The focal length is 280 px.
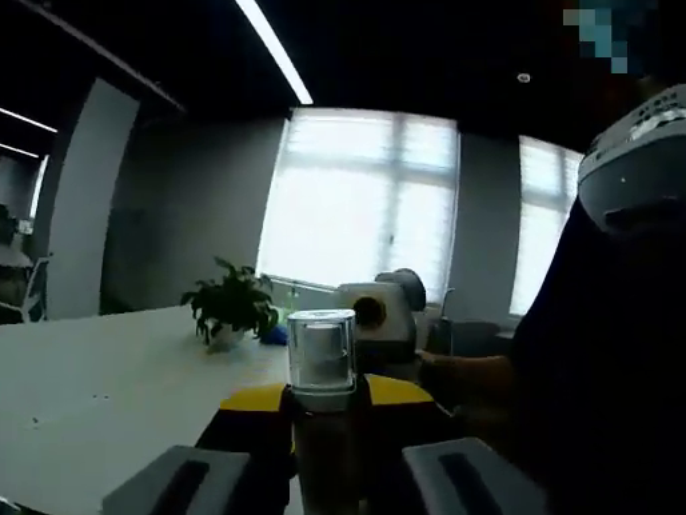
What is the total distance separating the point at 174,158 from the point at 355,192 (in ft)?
7.665

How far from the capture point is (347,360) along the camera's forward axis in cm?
10.8

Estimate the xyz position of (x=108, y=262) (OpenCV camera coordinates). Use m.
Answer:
(-3.283, 0.094, 2.975)

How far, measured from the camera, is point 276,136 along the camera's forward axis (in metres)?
2.729

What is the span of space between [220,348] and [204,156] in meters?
2.627

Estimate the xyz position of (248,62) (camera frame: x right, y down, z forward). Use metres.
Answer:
(-0.893, -1.928, 2.184)

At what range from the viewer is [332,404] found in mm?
104

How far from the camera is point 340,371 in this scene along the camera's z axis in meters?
0.106

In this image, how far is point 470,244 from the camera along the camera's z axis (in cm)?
237.2

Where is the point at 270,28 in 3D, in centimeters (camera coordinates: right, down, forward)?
(-44.1, -148.6, 134.3)

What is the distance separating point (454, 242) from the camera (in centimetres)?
239.8

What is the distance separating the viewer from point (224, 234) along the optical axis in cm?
273.8

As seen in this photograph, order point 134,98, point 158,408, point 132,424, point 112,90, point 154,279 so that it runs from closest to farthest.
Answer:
point 132,424, point 158,408, point 112,90, point 134,98, point 154,279

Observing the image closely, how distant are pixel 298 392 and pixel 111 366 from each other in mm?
883

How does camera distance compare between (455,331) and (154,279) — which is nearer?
(455,331)

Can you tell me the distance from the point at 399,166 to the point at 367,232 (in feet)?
2.332

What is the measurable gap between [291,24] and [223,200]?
74.75 inches

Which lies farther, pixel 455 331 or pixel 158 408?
pixel 455 331

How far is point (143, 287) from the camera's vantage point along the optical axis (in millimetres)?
2860

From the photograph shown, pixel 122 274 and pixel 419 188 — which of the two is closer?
pixel 419 188

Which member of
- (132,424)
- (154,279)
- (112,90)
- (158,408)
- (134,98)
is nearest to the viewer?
(132,424)

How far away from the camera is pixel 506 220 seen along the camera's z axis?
7.623 feet

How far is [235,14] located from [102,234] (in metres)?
2.532
